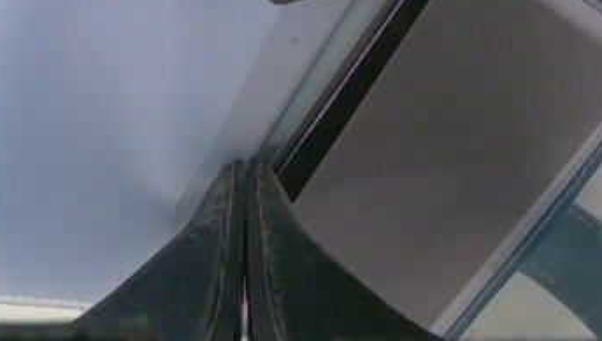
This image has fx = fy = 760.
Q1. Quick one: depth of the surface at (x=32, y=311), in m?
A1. 0.16m

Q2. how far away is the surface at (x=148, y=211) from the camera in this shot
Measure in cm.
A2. 14cm

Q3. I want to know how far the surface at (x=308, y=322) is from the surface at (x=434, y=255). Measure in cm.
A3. 9cm

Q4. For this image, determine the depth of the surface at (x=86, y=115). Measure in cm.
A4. 13cm

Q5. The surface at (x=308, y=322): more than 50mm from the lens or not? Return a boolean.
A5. True

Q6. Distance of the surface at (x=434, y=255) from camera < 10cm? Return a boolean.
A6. False

